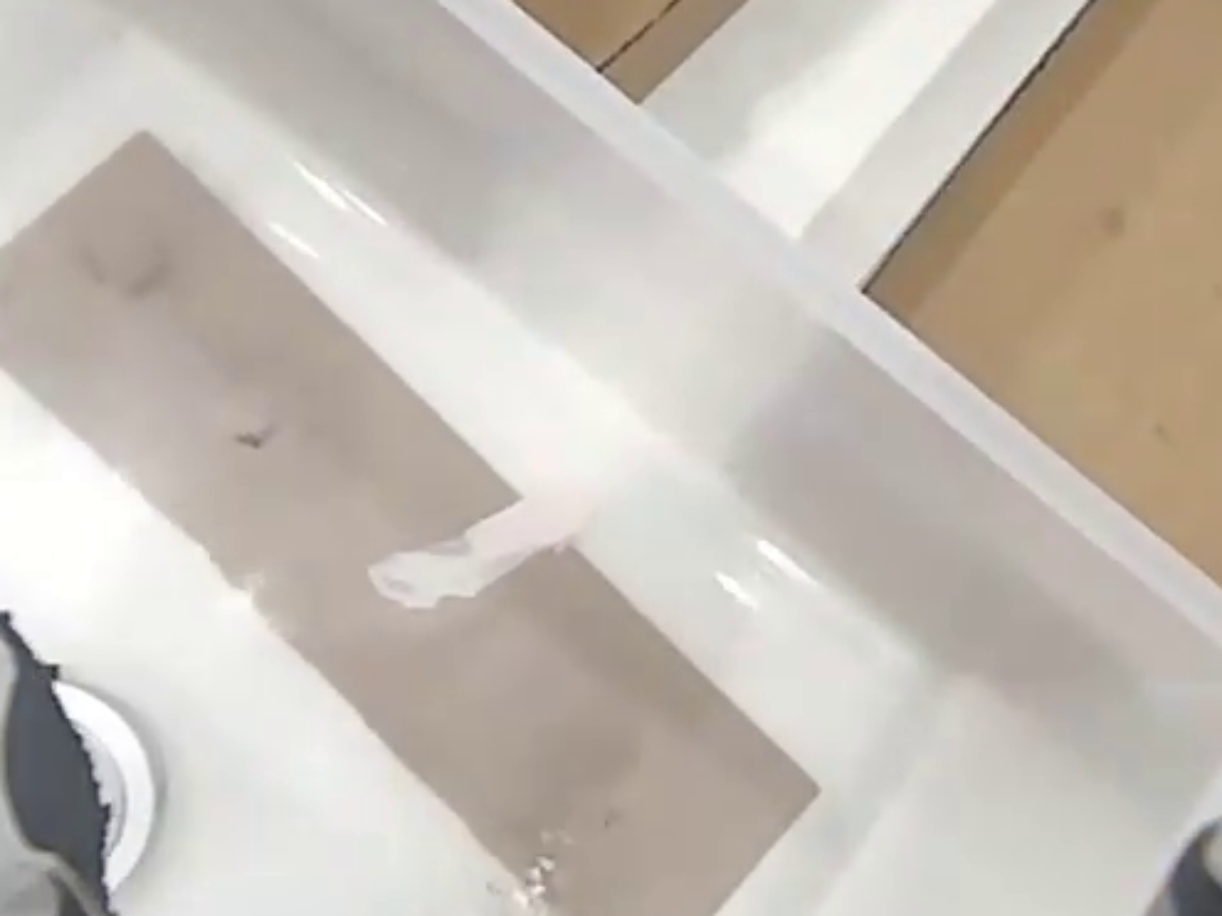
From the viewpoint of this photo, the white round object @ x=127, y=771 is 24.1 cm away.
